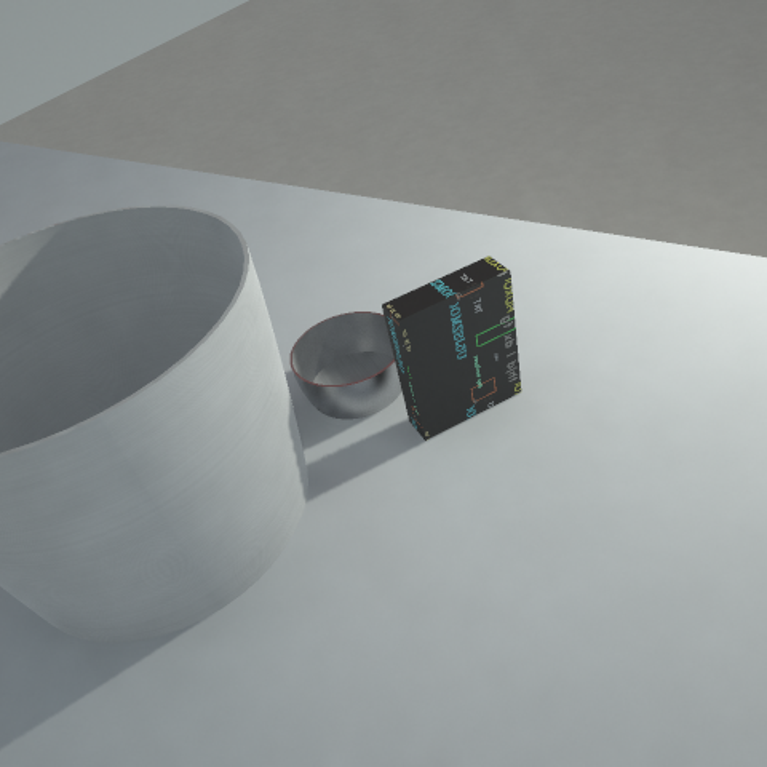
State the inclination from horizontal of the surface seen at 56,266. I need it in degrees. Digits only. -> 87
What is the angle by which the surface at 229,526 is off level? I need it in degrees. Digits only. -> 85
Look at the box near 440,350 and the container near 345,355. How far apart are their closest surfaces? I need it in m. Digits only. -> 0.020
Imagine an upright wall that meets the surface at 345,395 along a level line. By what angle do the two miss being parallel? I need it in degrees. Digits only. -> 3
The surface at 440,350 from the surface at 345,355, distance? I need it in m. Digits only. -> 0.152
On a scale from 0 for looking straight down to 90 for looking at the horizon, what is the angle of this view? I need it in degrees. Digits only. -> 50
